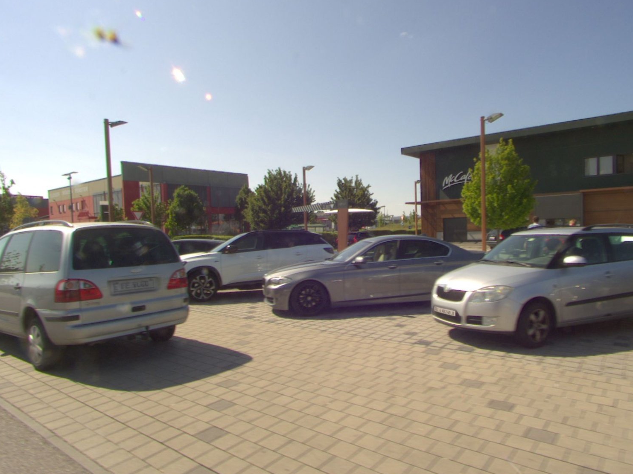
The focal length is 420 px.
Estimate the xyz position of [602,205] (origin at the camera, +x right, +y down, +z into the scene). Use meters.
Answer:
(22.69, -2.39, 32.44)

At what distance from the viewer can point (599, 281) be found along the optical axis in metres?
5.48

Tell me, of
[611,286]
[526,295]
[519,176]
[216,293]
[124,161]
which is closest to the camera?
[526,295]

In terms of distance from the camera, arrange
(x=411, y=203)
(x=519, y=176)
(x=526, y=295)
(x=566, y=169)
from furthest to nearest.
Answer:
(x=411, y=203) > (x=566, y=169) > (x=519, y=176) > (x=526, y=295)

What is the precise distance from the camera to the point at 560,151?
3421 cm

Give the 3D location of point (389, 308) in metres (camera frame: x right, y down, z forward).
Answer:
(1.49, 1.40, 8.45)

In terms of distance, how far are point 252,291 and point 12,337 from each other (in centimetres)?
564

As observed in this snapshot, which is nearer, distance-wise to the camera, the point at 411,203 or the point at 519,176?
the point at 519,176

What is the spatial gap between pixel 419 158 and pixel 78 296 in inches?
1598

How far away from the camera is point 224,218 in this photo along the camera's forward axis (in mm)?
75268

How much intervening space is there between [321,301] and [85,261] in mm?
4132

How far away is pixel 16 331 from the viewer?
571 centimetres

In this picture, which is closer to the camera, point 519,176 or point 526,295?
point 526,295

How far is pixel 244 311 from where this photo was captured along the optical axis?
337 inches

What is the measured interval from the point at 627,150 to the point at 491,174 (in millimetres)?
21540

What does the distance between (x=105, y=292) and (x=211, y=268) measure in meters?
4.98

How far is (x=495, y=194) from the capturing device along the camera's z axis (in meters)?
17.7

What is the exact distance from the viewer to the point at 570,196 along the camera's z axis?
108 ft

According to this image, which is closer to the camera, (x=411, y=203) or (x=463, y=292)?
(x=463, y=292)

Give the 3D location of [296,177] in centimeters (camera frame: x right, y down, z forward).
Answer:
(-153, -455, 3363)

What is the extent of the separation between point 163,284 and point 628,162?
1624 inches

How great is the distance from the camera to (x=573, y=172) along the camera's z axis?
110 ft

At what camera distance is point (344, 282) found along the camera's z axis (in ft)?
25.9
